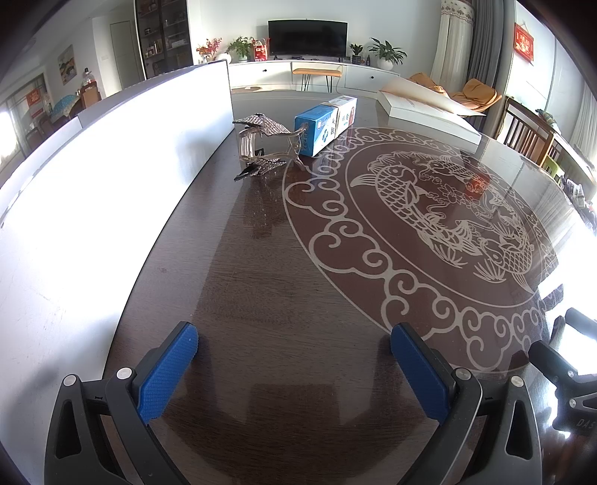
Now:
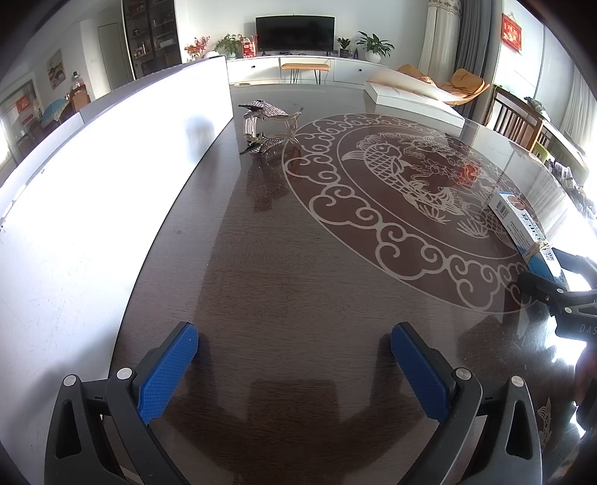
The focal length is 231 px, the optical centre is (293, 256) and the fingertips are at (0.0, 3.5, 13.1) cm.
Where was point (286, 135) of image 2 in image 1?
[288, 155]
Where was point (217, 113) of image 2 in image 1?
[215, 125]
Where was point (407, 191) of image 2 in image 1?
[422, 228]
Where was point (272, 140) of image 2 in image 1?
[272, 162]
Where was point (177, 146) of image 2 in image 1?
[169, 161]
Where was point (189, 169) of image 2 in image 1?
[181, 190]
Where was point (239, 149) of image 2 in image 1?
[237, 169]
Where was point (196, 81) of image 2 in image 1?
[195, 88]
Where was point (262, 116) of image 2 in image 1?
[261, 133]
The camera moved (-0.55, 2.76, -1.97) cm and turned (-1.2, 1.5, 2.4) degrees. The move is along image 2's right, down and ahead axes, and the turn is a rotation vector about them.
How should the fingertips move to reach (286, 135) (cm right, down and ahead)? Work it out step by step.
Match in image 1: (288, 155)
Lens distortion: too large to triangulate
Depth ≈ 20.6 cm
Right of the camera ≈ -0.7 cm
Down from the camera ≈ -12.1 cm
From the fingertips = (right, down, depth) - fingertips = (-0.7, -12.1, 20.6) - (0.0, 3.5, 13.1) = (-0.7, -15.6, 7.5) cm
If I closed now, would that point be between the fingertips? no
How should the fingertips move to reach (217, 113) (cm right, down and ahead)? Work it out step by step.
Match in image 1: (215, 125)
Lens distortion: too large to triangulate
Depth ≈ 23.0 cm
Right of the camera ≈ -9.2 cm
Down from the camera ≈ -17.4 cm
From the fingertips = (right, down, depth) - fingertips = (-9.2, -17.4, 23.0) - (0.0, 3.5, 13.1) = (-9.2, -20.9, 9.9) cm
If I closed now, would that point be between the fingertips? no
